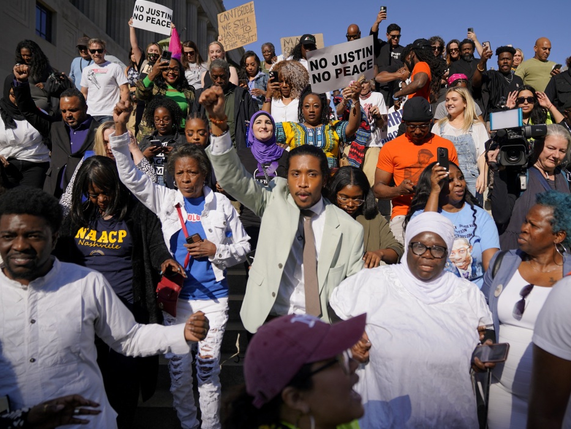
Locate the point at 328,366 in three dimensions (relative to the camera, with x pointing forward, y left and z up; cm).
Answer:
(194, -15, -52)

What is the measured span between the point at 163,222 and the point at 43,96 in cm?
463

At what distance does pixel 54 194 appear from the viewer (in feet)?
20.1

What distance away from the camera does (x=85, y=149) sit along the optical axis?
6302 millimetres

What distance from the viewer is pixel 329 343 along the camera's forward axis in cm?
191

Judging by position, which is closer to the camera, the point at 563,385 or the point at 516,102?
the point at 563,385

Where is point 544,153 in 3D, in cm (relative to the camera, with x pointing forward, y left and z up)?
(532, -244, 58)

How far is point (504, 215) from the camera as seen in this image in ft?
16.4

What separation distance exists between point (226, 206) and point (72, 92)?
285cm

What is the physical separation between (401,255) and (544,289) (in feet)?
4.27

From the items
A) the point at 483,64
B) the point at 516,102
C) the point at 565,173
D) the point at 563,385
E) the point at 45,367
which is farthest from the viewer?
the point at 483,64

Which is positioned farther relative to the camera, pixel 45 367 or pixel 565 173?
pixel 565 173

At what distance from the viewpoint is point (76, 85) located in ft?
35.1

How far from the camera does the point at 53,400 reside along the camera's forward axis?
243cm

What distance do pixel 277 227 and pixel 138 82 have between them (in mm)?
4816

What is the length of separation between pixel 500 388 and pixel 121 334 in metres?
2.21

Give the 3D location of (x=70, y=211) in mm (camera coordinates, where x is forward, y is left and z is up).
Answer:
(4344, 1635, 23)

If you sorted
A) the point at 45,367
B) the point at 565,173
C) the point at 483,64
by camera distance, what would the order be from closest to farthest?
the point at 45,367 → the point at 565,173 → the point at 483,64

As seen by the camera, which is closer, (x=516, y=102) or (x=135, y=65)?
(x=516, y=102)

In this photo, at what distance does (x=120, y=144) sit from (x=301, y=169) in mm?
1556

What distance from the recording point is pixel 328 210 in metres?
3.84

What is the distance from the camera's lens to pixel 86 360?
2853mm

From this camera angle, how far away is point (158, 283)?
4.13 meters
